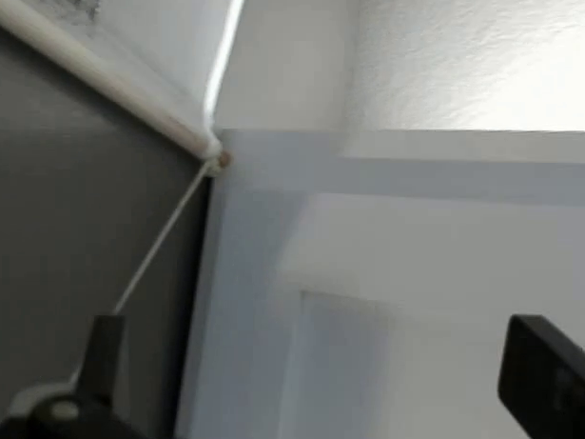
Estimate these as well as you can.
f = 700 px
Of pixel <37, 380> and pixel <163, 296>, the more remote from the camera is pixel <163, 296>.
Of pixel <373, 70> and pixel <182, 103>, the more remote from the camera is pixel <373, 70>.
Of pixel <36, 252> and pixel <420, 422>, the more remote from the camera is pixel <420, 422>.
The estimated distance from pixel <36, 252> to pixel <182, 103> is 130 mm.
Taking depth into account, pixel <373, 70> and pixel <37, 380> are 504 mm apart.
